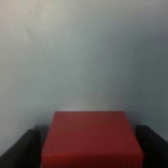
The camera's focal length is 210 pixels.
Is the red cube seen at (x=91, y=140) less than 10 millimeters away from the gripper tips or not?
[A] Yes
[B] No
B
